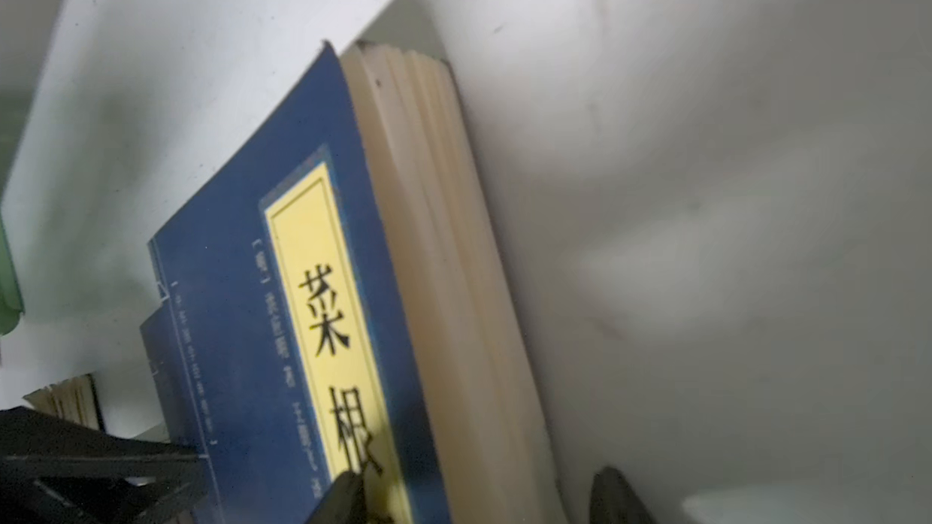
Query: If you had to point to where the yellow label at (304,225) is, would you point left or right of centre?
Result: Left
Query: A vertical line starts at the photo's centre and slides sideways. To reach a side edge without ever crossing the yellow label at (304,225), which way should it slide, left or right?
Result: Right
